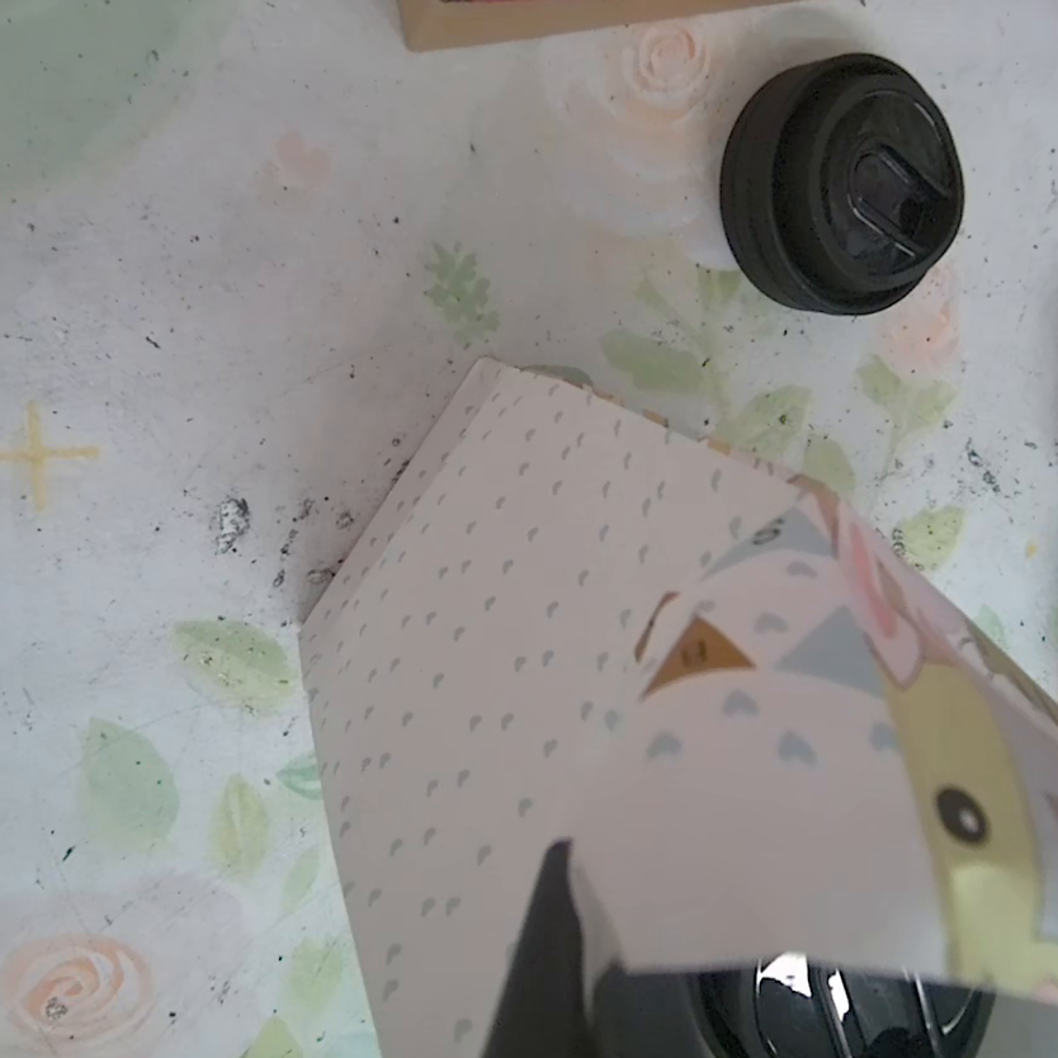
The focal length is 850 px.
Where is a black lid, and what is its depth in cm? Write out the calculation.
Position in the image: (841, 171)
Edge pixels: (721, 184), (962, 184)
Size in the image = 962 − 721 = 241 px
Actual size ≈ 9.1 cm
Distance from the camera = focal length × actual size ÷ size in the image = 850 × 9.1 ÷ 241 = 32.1 cm
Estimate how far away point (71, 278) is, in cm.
25.8
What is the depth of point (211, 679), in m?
0.289
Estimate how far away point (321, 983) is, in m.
0.319
